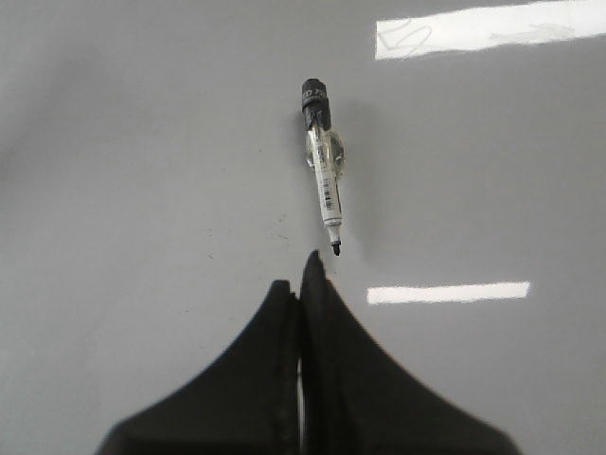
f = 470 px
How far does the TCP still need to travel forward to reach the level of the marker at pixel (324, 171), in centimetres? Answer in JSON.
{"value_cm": 23.6}
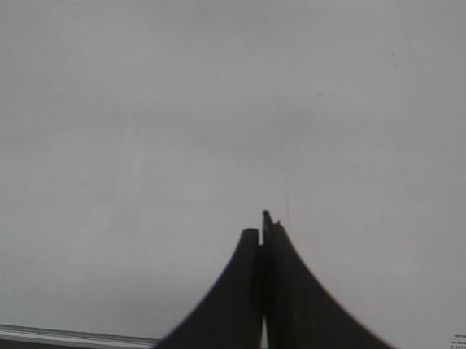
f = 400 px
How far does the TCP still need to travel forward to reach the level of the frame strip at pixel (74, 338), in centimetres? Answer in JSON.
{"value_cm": 19.6}
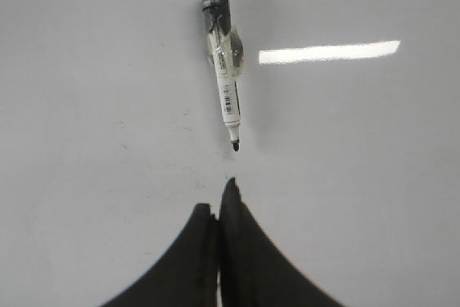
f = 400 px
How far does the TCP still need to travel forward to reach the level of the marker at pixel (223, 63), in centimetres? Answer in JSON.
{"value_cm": 22.1}
